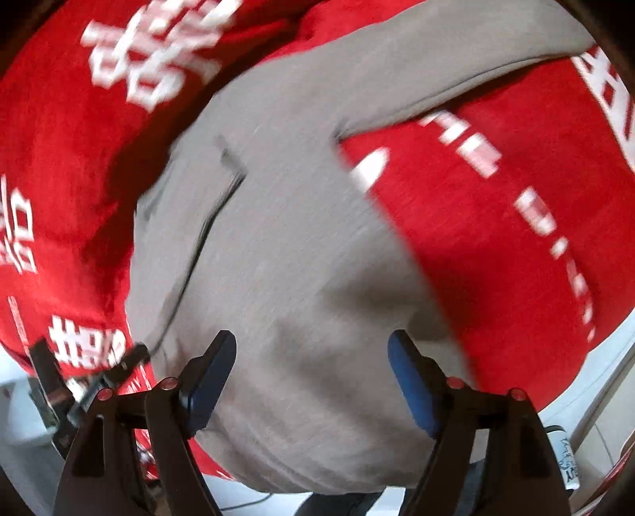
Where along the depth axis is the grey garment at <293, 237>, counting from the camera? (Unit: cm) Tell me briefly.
17.3cm or so.
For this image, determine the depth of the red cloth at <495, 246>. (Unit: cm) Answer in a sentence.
It's roughly 10.9cm from the lens.
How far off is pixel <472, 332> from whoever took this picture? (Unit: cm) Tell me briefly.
11.5cm from the camera.
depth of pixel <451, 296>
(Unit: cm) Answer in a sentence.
Pixel <451, 296> sits about 12.2cm away.
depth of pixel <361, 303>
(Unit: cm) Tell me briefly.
Estimated at 14.8cm.
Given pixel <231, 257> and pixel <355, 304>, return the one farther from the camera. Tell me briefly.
pixel <231, 257>
